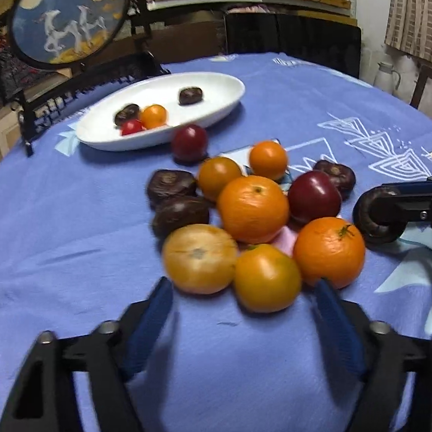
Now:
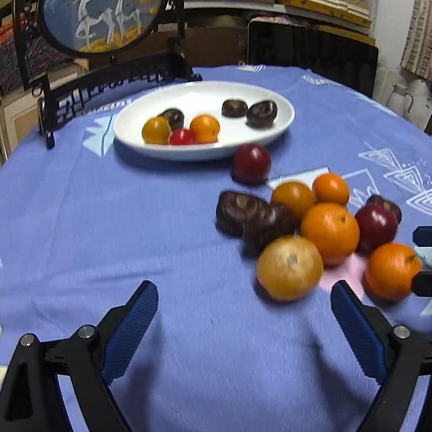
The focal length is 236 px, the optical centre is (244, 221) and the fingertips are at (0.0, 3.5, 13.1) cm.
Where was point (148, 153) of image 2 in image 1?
[103, 147]
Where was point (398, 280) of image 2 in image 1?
[330, 256]
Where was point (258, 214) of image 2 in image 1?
[183, 190]
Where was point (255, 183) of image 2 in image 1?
[193, 161]
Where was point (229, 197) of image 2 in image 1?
[158, 176]
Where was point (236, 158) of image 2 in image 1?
[174, 140]
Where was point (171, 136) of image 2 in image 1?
[123, 129]
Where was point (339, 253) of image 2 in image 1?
[258, 228]
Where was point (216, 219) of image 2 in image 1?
[148, 197]
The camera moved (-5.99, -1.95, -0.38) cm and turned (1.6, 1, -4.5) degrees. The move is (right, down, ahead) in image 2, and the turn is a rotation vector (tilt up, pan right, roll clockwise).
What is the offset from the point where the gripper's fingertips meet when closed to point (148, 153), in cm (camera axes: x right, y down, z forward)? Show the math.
Same point in image 1: (103, 147)
Lens distortion: too large to triangulate
Depth by eye ≈ 23.1 cm
Right of the camera ≈ -10.3 cm
Down from the camera ≈ -7.2 cm
From the fingertips = (right, down, depth) − fingertips = (-10.3, -7.2, 23.1) − (0.0, 3.5, 13.1) = (-10.3, -10.7, 10.0) cm
Would the fingertips close on that exact spot? no
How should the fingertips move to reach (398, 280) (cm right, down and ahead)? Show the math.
Same point in image 1: (330, 256)
Lens distortion: too large to triangulate
Depth by eye ≈ 13.1 cm
Right of the camera ≈ 10.5 cm
Down from the camera ≈ 4.0 cm
From the fingertips = (right, down, depth) − fingertips = (10.5, 4.0, 13.1) − (0.0, 3.5, 13.1) = (10.5, 0.5, 0.0) cm
Would the fingertips close on that exact spot? no
